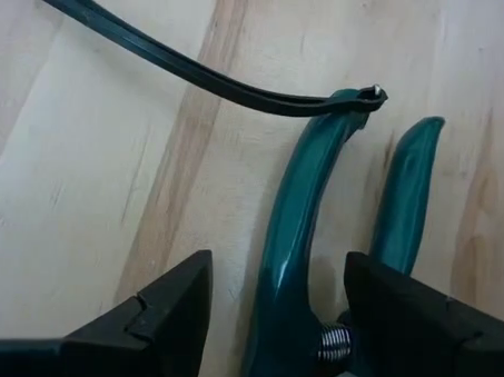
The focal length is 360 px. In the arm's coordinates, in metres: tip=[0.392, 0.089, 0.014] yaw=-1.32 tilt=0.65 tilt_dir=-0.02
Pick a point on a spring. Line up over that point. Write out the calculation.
Spring: pixel (335, 340)
Where the gripper would land: (281, 265)
Gap right in the image ~ 0.013 m
Gap up in the image ~ -0.021 m
Image right, in the arm's axes = (cos(yaw), sin(yaw)) = (cos(-1.32), sin(-1.32)) = (0.248, -0.969)
Image up, in the arm's axes = (-sin(yaw), cos(yaw)) = (0.969, 0.248)
Move = gap right * image right + gap up * image up = 0.013 * (0.248, -0.969) + (-0.021) * (0.969, 0.248) = (-0.017, -0.018) m
Goal = tip + move = (0.392, 0.089) + (-0.017, -0.018) = (0.375, 0.071) m
Distance to move = sqrt((-0.017)**2 + (-0.018)**2) = 0.025 m
Lined up already (within 0.02 m)? 0.025 >= 0.02, so no
